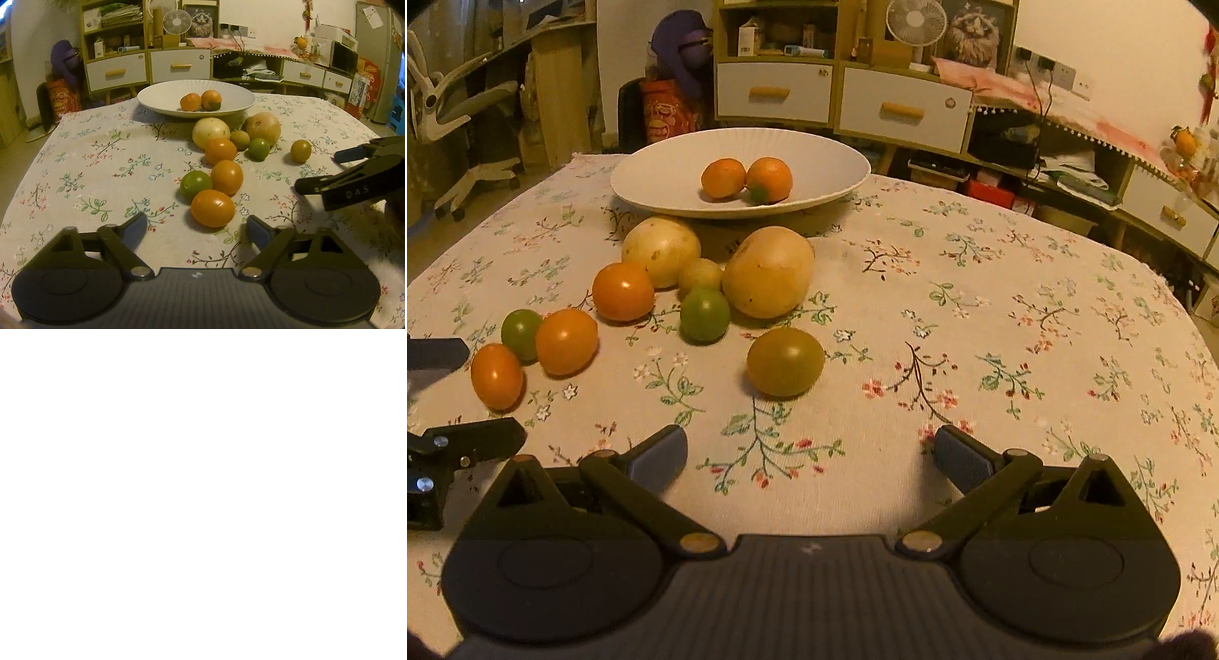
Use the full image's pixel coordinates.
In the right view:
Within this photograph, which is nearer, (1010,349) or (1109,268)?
(1010,349)

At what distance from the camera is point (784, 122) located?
3.288 feet

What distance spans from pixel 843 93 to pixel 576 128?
4.428ft

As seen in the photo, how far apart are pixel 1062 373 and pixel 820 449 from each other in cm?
14.7

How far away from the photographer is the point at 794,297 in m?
0.19

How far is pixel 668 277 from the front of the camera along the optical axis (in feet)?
0.69

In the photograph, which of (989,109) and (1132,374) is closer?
(1132,374)

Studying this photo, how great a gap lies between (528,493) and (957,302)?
0.743ft

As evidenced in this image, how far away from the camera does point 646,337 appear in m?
0.19

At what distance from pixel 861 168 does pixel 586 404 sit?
0.26m

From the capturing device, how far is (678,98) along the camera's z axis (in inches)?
41.27

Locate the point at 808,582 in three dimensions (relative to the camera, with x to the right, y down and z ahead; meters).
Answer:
(0.000, 0.033, 0.046)

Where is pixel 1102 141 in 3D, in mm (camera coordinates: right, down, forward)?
(847, -588, 721)

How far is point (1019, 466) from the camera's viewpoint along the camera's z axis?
7.9 centimetres

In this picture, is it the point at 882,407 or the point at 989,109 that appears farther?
the point at 989,109

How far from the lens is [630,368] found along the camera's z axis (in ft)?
0.57

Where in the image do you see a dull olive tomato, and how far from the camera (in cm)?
(786, 362), 15.0 cm

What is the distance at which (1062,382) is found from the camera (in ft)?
0.58
